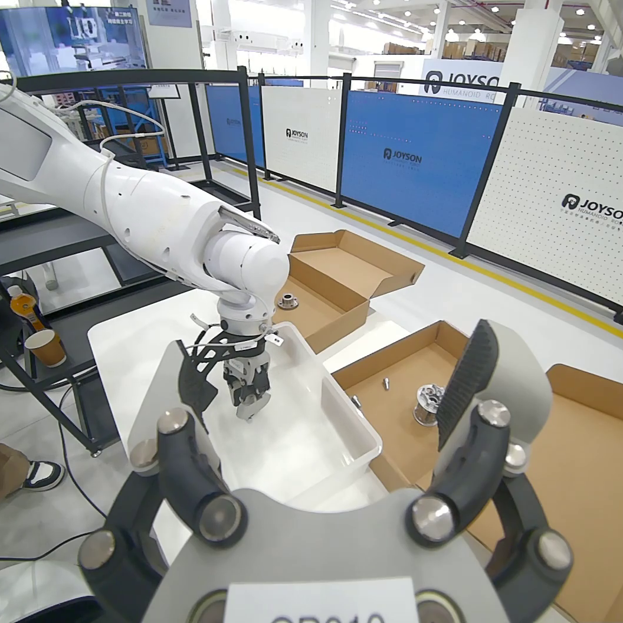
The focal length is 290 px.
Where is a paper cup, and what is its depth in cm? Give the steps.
Position in the image: (48, 348)
Edges: (34, 334), (63, 362)
Apparent span = sqrt((63 - 34)**2 + (362 - 334)**2) = 40 px
Actual span ~ 10.7 cm
Depth = focal length * actual span / apparent span = 290 * 10.7 / 40 = 77.6 cm
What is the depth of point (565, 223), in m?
1.601
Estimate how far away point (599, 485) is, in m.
0.325
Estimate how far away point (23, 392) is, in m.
1.060
